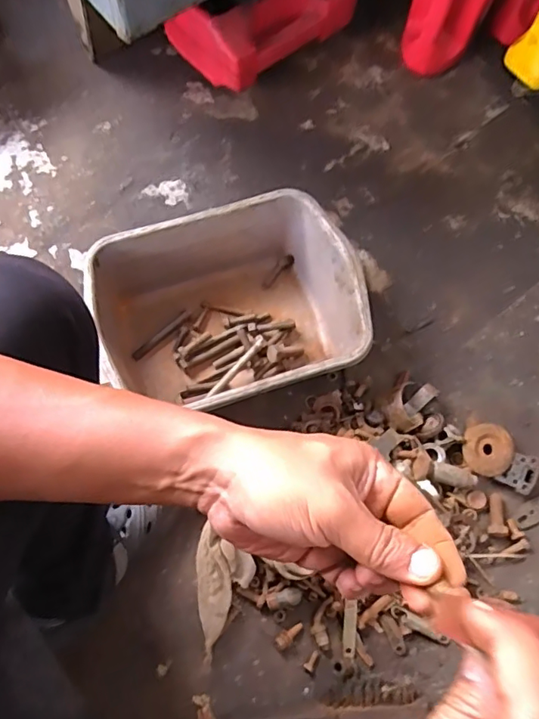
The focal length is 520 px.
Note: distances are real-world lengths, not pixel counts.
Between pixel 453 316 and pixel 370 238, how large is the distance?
175 mm

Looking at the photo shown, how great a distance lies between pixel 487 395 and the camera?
0.772 meters

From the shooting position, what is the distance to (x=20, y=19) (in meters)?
0.920

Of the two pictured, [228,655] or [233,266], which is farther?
[233,266]

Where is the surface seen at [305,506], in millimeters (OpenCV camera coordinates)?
(15, 72, 238)

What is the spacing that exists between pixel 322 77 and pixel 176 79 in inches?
9.45

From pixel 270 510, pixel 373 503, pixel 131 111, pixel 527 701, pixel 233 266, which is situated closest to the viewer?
pixel 527 701

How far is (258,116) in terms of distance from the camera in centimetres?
92.7

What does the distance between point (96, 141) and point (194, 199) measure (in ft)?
0.616

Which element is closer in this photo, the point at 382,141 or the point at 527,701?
the point at 527,701

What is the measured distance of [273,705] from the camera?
1.924 feet

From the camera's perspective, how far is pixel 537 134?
3.030 feet

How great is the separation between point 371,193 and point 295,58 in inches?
10.55

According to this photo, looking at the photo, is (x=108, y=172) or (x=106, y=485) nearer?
(x=106, y=485)

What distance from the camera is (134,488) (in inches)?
10.38

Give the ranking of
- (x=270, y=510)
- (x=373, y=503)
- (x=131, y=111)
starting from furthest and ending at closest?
1. (x=131, y=111)
2. (x=373, y=503)
3. (x=270, y=510)

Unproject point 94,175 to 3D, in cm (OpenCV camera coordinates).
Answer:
(-28.3, -27.4, 85.8)

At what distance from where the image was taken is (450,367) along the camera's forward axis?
30.93 inches

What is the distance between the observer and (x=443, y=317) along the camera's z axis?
807 mm

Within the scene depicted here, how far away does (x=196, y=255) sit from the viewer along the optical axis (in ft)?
2.485

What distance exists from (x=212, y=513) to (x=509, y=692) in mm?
151

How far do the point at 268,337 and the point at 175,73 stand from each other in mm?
487

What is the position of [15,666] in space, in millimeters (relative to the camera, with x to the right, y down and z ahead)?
(-245, 297, 448)
